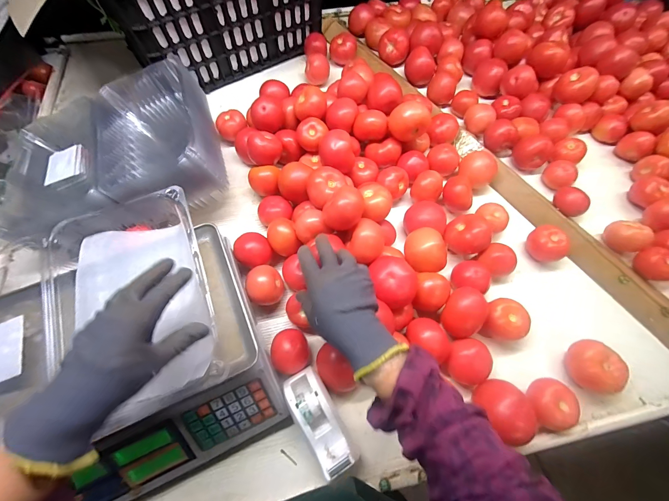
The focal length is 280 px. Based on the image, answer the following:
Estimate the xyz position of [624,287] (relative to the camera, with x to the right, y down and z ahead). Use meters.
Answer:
(0.547, 0.069, 0.536)

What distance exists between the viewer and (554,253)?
535 millimetres

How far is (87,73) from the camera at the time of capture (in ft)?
2.622

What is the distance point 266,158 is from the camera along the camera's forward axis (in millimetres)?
578

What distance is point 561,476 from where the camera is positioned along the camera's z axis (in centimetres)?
108.3

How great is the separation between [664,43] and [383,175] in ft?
2.964

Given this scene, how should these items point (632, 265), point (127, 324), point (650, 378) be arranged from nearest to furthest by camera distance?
point (127, 324) < point (650, 378) < point (632, 265)

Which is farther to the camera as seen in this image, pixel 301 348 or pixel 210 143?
pixel 210 143

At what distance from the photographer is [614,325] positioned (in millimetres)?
528

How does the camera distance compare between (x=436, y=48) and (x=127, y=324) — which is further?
(x=436, y=48)

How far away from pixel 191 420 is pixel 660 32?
1.377m

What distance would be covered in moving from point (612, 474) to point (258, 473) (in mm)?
1293

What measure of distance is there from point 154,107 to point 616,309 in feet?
3.268

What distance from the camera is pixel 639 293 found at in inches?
20.90

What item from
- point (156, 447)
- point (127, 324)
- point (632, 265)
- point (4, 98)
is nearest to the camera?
point (127, 324)

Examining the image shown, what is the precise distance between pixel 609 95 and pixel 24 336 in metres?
1.219

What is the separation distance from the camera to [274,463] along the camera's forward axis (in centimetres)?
42.6

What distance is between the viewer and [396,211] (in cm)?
62.3

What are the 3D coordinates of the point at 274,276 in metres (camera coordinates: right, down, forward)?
(-0.103, 0.044, 0.492)

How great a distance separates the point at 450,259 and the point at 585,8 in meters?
0.897

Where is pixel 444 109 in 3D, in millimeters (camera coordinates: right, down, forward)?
(291, -375, 755)

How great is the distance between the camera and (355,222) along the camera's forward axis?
1.505 feet

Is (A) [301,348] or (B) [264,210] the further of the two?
(B) [264,210]
